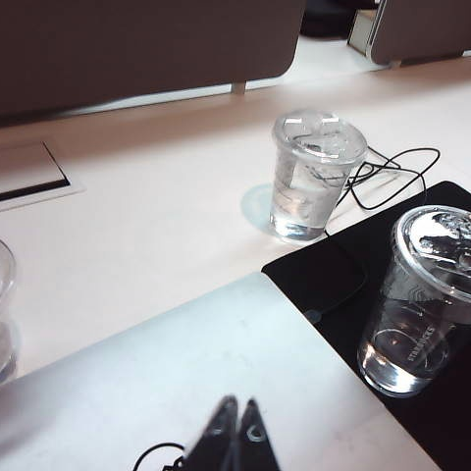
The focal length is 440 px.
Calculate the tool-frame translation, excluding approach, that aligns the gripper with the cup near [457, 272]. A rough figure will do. Shift 12 cm to the right and 9 cm down.
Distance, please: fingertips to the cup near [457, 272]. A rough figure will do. Estimated at 24 cm.
